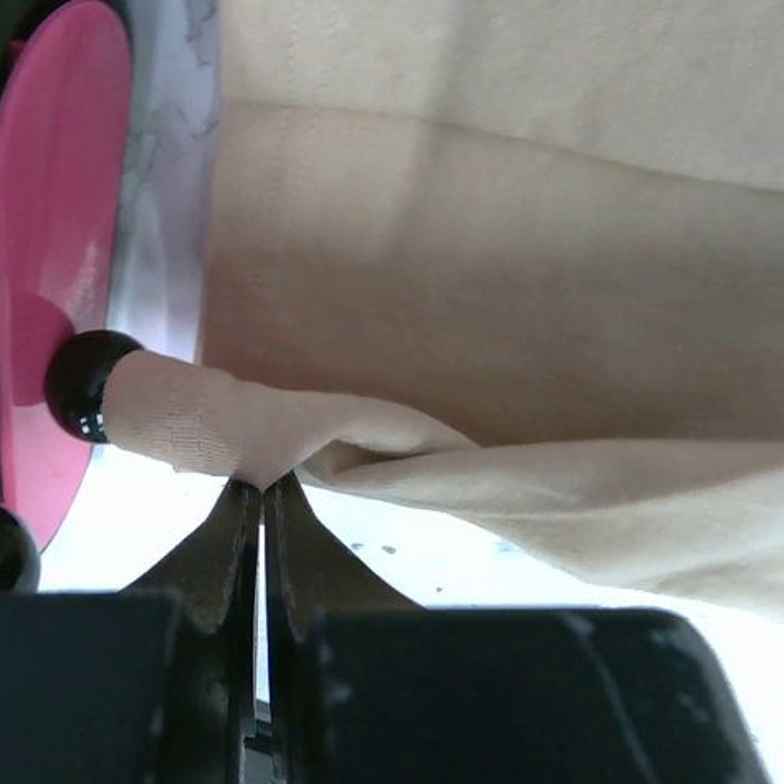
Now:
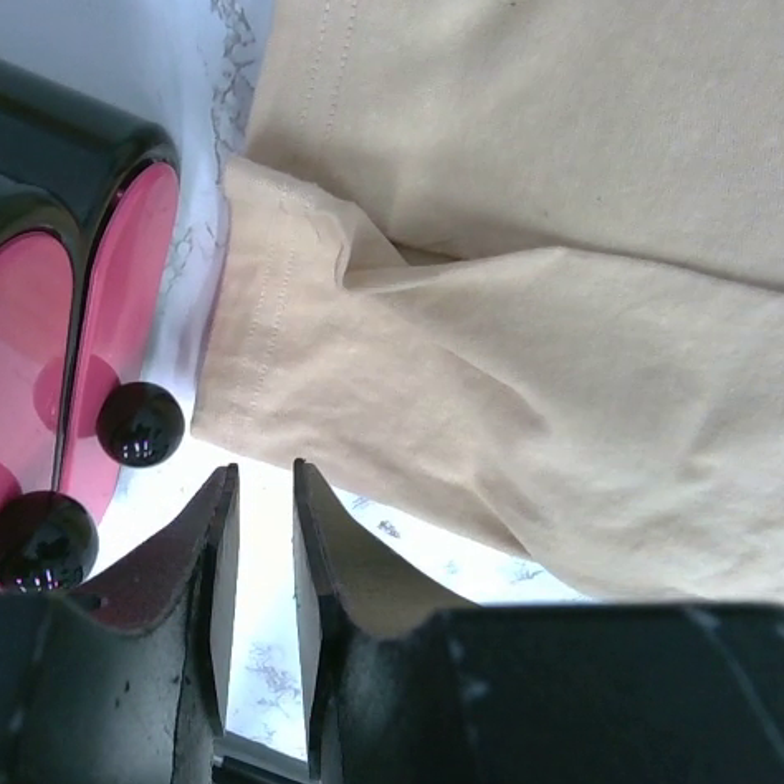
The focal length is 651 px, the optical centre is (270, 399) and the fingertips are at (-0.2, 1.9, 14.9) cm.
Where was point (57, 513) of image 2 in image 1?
out of view
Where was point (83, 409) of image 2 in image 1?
[16, 365]
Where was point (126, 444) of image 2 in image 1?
[84, 414]
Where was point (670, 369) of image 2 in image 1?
out of view
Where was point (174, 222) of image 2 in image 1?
[130, 104]
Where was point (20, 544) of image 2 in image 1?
out of view
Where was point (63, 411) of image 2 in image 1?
out of view
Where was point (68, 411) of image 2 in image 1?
out of view
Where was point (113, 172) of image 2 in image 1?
out of view
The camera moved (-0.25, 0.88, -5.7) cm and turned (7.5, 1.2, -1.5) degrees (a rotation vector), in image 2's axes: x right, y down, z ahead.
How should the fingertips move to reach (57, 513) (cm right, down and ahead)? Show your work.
In image 1: out of view, so can't triangulate
Estimated depth ≈ 17.7 cm
Right of the camera = (x - centre x) × depth / focal length = (57 - 270) × 17.7 / 651 = -5.8 cm
Down from the camera = (y - centre y) × depth / focal length = (513 - 399) × 17.7 / 651 = 3.1 cm
Offset = (right, down, depth) - fingertips = (-5.8, 3.1, 17.7) - (-0.2, 1.9, 14.9) = (-5.6, 1.2, 2.8) cm
Is that point where the fingertips would close? no
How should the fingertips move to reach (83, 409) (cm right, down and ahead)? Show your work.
In image 1: (16, 365)
Lens distortion: small
Without the rotation = (16, 365) rotated by (-7.5, -1.2, 1.5) degrees = (0, 444)
Parallax in x = 0 - 83 = -83 px
Pixels from centre = 0 - 270 = -270 px
Depth = (focal length × move right - pixels from centre × move ahead) / parallax = (651 × (-0.25) - (-270) × (-5.7)) / (-83) = (-162.75 - 1539) / (-83) = -1701.75 / (-83) = 20.5 cm
Right of the camera = (x - centre x) × depth / focal length = (83 - 270) × 20.5 / 651 = -5.9 cm
Down from the camera = (y - centre y) × depth / focal length = (409 - 399) × 20.5 / 651 = 0.3 cm
Offset = (right, down, depth) - fingertips = (-5.9, 0.3, 20.5) - (-0.2, 1.9, 14.9) = (-5.7, -1.6, 5.6) cm
Is that point where the fingertips would close? no
